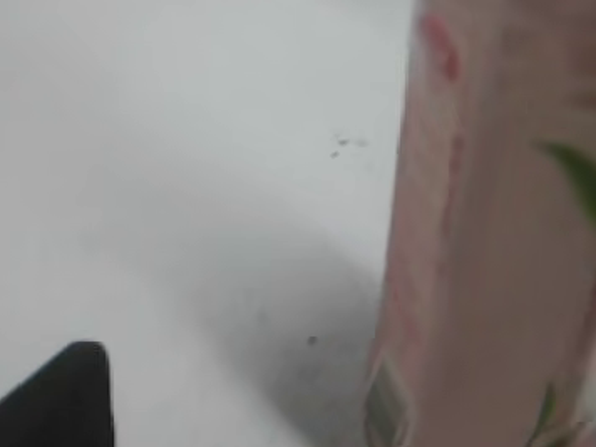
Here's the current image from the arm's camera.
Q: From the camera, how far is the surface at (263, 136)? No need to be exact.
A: 320 mm.
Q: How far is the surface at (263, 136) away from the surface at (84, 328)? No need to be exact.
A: 109 mm.
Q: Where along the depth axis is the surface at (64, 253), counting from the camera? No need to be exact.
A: 269 mm.
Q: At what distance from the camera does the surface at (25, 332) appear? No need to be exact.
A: 246 mm.
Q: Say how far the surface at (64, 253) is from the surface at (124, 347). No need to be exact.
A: 46 mm.
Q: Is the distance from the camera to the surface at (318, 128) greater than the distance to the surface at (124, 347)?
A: Yes.
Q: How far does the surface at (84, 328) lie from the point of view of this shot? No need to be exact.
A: 246 mm.
